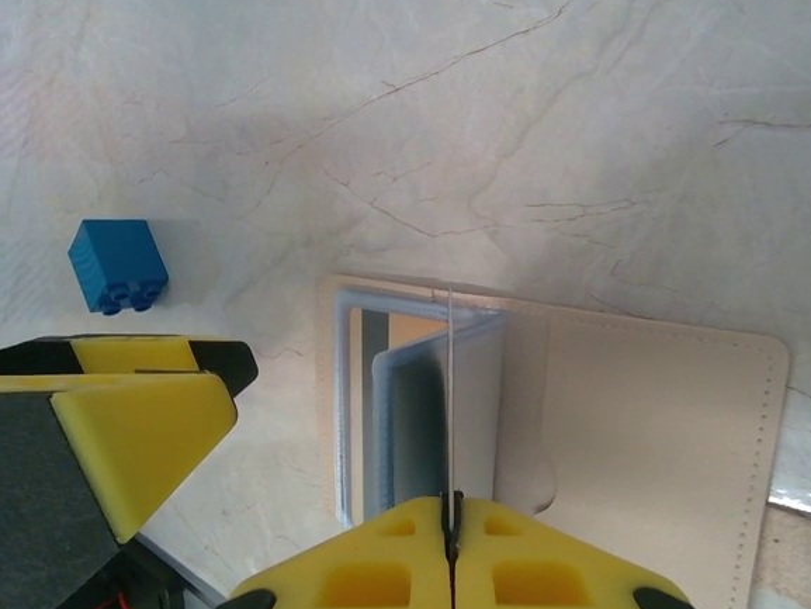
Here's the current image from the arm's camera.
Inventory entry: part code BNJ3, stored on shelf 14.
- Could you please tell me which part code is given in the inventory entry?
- The part code in the inventory entry is BNJ3.
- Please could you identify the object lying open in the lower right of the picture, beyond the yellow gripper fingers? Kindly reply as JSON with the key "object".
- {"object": "beige card holder or wallet with clear plastic sleeves"}
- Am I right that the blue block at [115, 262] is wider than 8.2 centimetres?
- no
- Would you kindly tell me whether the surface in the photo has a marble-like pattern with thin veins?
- Yes, the surface has a marble-like pattern with thin veins.
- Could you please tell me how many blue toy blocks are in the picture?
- There is one blue toy block.
